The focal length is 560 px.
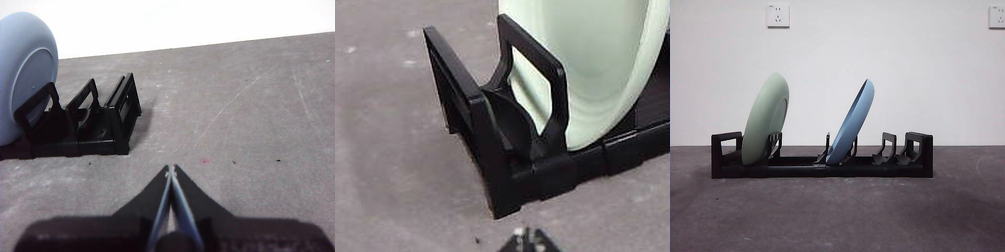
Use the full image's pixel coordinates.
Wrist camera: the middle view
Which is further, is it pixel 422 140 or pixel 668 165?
pixel 422 140

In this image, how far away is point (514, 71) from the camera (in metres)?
0.404

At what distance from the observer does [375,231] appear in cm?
33.3

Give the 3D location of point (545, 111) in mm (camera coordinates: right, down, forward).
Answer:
(29, -10, 381)

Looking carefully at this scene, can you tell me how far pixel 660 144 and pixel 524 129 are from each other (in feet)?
0.281

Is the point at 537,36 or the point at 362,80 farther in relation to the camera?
the point at 362,80

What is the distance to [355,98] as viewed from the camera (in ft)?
1.587

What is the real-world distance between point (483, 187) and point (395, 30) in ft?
0.999

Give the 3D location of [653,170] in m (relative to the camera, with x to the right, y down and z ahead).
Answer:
(0.092, 0.027, 0.340)

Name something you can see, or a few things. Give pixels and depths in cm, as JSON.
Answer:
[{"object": "rack", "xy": [533, 147], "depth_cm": 33.5}]

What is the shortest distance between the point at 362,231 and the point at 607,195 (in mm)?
145

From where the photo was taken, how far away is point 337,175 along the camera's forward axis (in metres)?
0.387

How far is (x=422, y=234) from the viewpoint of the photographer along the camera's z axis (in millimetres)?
325

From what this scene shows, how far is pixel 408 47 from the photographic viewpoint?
0.560 m

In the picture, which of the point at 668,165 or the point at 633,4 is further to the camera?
the point at 668,165

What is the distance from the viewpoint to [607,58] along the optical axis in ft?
1.093

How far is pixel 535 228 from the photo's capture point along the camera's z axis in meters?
0.313

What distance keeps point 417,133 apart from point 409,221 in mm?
100
